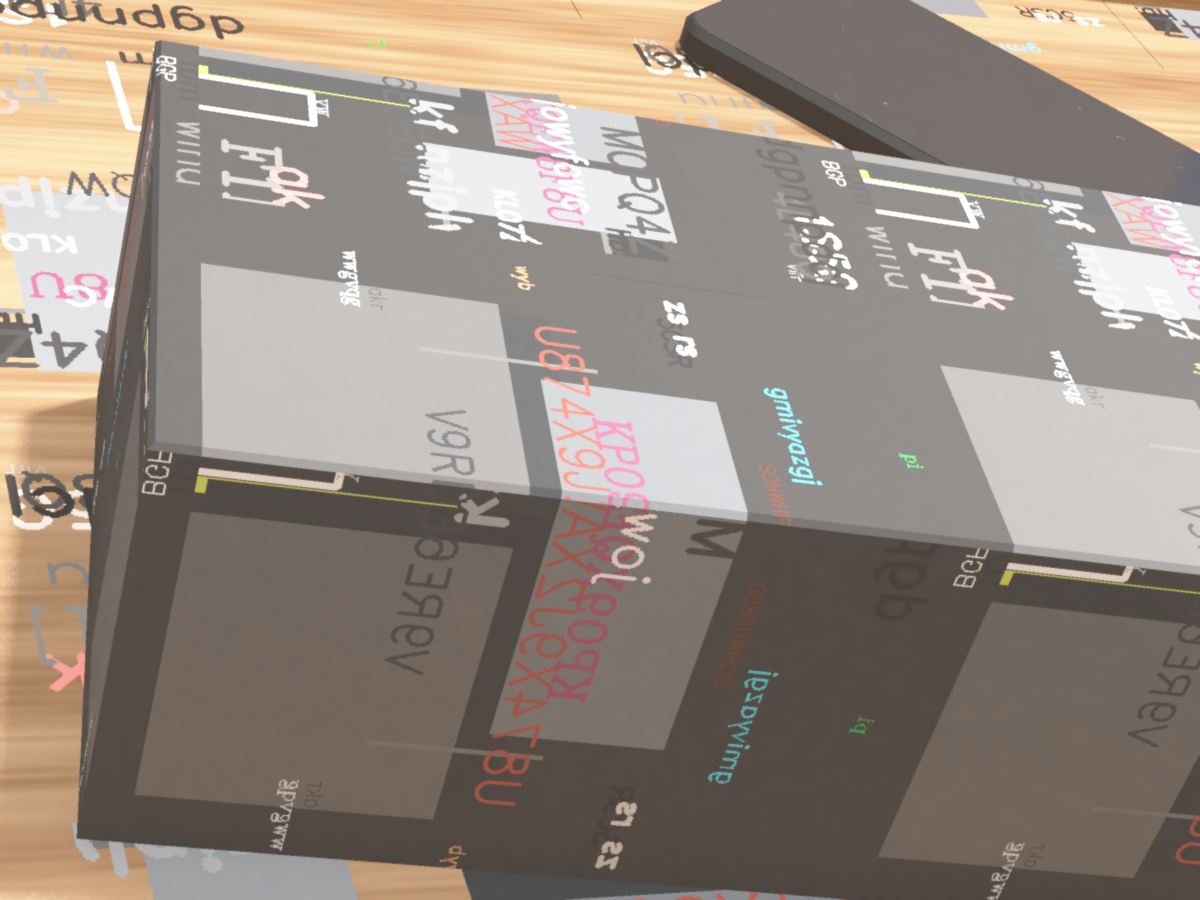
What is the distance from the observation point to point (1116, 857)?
36.0 cm

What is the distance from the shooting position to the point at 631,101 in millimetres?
544

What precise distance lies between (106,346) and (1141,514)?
168 millimetres

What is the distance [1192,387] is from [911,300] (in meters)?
0.043

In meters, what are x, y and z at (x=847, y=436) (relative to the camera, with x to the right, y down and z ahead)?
(0.033, -0.002, 0.332)

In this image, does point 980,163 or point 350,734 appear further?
point 980,163

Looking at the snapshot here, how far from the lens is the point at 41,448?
15.59 inches

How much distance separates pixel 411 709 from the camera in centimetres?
32.4

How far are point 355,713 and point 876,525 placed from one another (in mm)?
72

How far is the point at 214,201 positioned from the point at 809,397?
86 millimetres

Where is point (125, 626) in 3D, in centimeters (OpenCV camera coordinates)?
(-5.9, 2.2, 30.9)

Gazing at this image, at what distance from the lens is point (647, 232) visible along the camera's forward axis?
0.362 m

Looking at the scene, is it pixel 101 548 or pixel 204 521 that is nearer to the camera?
pixel 204 521

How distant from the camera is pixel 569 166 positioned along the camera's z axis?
37.2 centimetres

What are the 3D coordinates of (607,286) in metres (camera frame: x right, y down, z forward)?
(0.001, -0.023, 0.348)

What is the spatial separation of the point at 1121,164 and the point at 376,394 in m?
0.294

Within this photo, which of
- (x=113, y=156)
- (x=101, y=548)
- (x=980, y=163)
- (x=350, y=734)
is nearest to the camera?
(x=350, y=734)

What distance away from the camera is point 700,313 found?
1.142 ft

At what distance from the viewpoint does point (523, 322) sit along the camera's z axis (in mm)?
335

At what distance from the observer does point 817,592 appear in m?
0.321

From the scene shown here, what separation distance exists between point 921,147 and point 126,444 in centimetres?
26.0

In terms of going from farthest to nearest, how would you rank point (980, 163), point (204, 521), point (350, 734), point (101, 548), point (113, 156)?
point (980, 163), point (113, 156), point (101, 548), point (350, 734), point (204, 521)

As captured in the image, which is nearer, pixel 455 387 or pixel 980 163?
pixel 455 387
